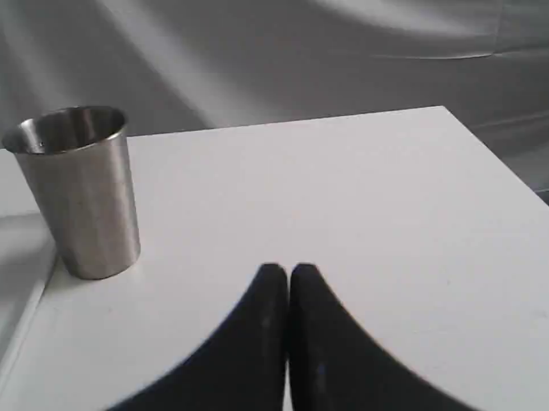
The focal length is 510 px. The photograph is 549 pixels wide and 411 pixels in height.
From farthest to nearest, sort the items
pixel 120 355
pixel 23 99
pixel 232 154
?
pixel 23 99 → pixel 232 154 → pixel 120 355

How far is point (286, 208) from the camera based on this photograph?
1.692 ft

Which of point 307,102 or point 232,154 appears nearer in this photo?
point 232,154

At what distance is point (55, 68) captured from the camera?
1.017m

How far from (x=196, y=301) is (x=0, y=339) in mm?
138

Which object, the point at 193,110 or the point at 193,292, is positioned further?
the point at 193,110

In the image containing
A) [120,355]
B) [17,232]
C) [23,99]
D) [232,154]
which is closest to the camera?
[120,355]

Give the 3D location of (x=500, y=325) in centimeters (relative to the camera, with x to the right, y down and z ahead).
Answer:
(16.2, 8.7, 37.0)

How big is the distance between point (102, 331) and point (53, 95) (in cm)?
80.9

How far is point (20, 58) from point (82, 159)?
0.771 meters

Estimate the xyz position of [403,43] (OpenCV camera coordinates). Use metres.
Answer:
(0.274, -0.346, 1.077)

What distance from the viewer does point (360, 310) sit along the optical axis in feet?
1.267

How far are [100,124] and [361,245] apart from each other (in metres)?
0.249

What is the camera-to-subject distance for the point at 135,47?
39.87 inches

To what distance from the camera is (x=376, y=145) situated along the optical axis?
0.636 meters

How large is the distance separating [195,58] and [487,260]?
2.554 feet

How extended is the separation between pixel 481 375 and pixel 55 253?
35.5 cm

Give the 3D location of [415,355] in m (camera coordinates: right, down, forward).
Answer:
(0.095, 0.101, 0.348)

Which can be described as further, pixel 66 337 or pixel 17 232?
pixel 17 232

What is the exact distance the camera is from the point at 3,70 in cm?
100.4

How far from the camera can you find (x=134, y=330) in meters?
0.375

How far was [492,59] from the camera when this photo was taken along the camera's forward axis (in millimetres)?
1122

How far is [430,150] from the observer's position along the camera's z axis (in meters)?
0.620
